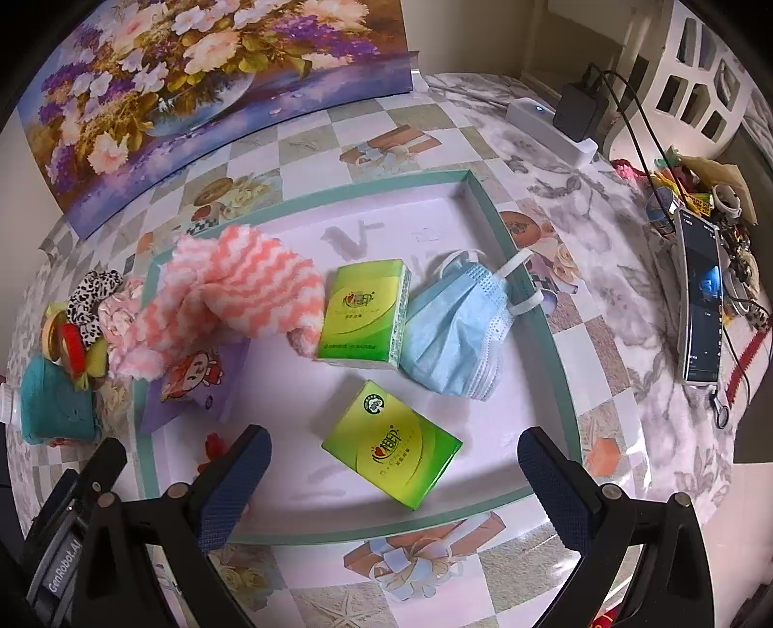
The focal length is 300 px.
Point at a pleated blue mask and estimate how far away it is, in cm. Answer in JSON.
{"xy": [460, 321], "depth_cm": 17.1}
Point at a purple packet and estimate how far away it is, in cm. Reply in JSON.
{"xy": [202, 380], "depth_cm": 15.5}
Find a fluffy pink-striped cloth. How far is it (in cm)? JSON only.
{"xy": [242, 280], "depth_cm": 17.8}
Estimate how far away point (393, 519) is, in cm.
15.9
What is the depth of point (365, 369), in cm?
18.7
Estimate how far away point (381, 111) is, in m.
0.282
